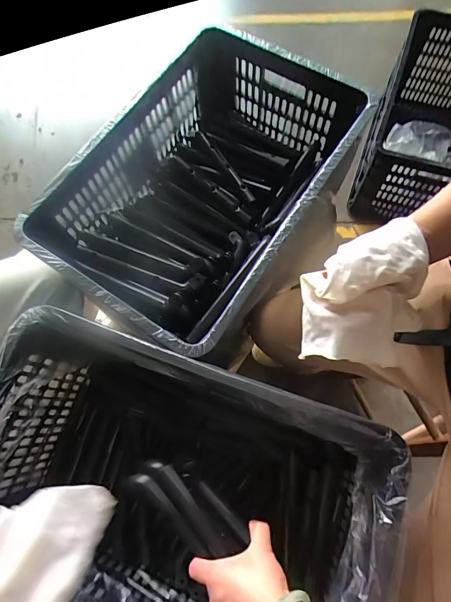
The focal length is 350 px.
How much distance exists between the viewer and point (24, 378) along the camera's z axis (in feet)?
1.731

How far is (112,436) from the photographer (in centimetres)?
66.0

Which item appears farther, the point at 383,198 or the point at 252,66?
the point at 383,198

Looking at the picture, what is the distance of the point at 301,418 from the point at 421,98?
4.217ft

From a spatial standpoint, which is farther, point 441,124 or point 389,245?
point 441,124

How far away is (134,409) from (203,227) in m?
0.388

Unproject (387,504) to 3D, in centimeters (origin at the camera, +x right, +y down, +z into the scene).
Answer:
(18.4, 23.1, 39.8)

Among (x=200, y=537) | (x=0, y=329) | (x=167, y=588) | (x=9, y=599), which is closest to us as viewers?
(x=9, y=599)

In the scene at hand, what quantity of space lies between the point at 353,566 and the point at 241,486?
21.4 cm

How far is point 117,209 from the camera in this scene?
2.326ft

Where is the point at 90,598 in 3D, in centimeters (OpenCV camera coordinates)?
(-18.5, 40.7, 48.1)

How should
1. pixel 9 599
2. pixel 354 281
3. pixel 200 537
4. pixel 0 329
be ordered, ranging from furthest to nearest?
pixel 0 329, pixel 200 537, pixel 354 281, pixel 9 599

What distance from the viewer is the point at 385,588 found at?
38.2 cm

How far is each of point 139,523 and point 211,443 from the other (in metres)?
0.172

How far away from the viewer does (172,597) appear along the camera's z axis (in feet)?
1.813

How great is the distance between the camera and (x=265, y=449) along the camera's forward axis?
1.940 feet

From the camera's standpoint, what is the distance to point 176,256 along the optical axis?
2.083 ft

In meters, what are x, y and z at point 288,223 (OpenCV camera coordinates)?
(0.093, -0.113, 0.516)

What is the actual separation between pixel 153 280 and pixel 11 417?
0.976 ft

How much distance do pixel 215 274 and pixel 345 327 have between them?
309mm

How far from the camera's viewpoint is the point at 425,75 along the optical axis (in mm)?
1152

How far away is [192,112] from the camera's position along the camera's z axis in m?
0.756
